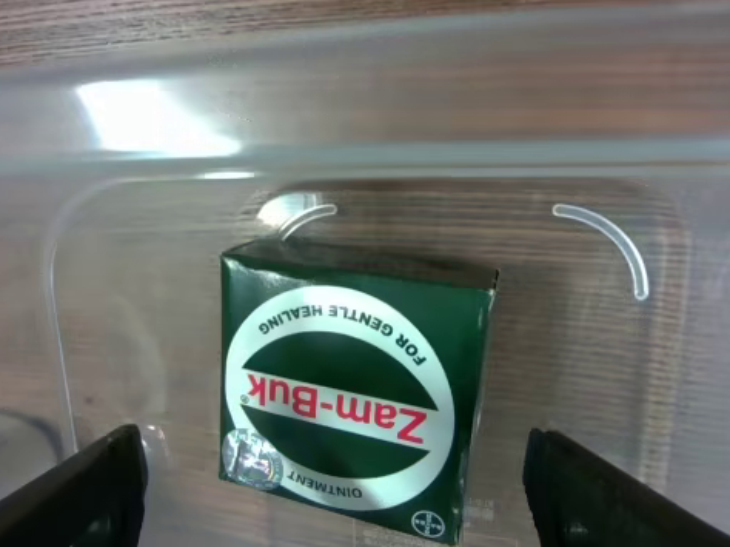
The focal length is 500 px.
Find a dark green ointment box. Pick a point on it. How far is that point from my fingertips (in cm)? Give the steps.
Where the fingertips would meet: at (347, 451), depth ≈ 9.5 cm
Dark green ointment box: at (358, 324), depth ≈ 11.0 cm
Forward = object depth - fingertip depth = 11.0 - 9.5 = 1.5 cm
Right of the fingertips ≈ 0.2 cm
Down from the fingertips ≈ -2.2 cm
Total distance = √(forward² + right² + down²) = √(1.5² + 0.2² + (-2.2)²) = 2.7 cm
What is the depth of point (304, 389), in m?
0.117
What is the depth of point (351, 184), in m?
0.136
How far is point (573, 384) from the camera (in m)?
0.133
